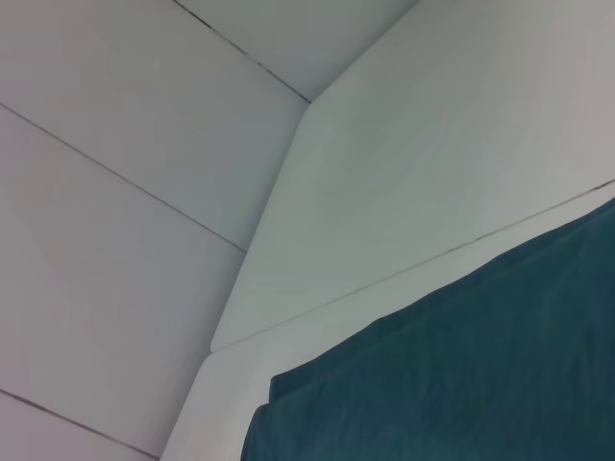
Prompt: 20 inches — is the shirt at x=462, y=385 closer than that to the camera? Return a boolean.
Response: true

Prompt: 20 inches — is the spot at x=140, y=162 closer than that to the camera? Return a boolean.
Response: false

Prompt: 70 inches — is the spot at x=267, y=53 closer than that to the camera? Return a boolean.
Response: true

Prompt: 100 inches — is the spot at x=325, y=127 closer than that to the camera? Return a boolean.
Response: true

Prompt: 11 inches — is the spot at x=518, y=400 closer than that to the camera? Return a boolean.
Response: false

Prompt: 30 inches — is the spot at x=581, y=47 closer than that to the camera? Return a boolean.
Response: true

